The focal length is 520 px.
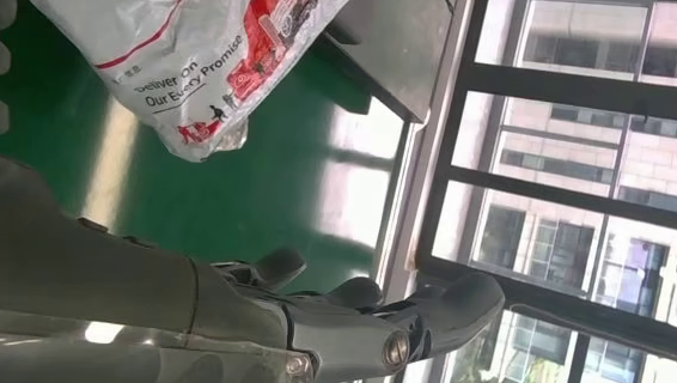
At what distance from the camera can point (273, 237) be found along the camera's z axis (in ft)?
2.027

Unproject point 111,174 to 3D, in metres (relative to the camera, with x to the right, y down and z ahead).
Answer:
(-0.174, -0.014, 0.403)

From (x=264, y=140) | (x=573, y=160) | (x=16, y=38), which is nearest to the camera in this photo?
(x=16, y=38)

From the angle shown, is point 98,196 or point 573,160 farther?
point 573,160

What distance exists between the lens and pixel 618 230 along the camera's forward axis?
2.881 metres

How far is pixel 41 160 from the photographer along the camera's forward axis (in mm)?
352

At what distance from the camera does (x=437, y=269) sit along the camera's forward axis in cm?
328.7

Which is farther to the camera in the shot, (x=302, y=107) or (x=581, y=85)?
(x=581, y=85)

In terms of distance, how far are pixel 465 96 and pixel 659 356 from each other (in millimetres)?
1878

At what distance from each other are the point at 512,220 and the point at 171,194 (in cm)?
295.8

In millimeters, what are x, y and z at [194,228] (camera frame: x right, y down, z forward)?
(-137, 34, 500)

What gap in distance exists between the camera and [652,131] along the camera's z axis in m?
2.906

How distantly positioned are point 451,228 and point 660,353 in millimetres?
1309

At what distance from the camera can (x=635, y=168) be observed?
2.905m

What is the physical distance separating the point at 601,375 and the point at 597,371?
2.3cm

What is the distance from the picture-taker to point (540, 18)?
330.8cm

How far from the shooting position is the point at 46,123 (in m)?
0.349

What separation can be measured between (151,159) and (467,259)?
2.980 metres

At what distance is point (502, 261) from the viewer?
3126 mm

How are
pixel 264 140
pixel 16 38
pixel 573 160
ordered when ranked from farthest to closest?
1. pixel 573 160
2. pixel 264 140
3. pixel 16 38

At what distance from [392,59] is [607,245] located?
2656mm

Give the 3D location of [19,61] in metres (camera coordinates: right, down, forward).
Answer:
(-0.200, -0.082, 0.325)

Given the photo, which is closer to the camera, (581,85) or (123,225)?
(123,225)
